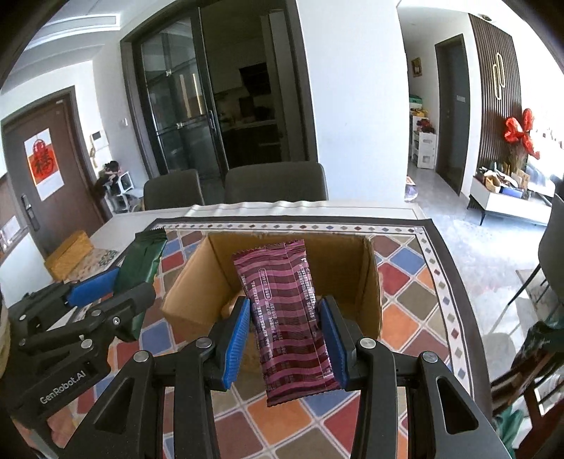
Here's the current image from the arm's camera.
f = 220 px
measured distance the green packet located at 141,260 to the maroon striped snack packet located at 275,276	10.5 cm
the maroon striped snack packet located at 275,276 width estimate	3.4 cm
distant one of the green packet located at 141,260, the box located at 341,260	The box
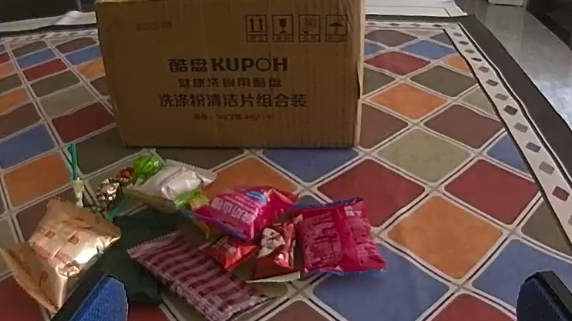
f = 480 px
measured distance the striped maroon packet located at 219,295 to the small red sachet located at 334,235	8.8 cm
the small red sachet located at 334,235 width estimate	4.8 cm
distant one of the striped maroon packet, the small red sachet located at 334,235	The small red sachet
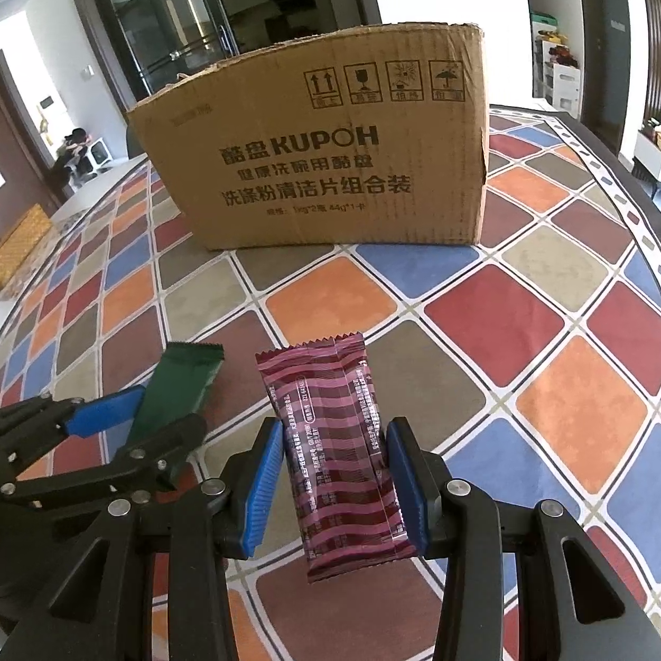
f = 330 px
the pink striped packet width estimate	3.4 cm
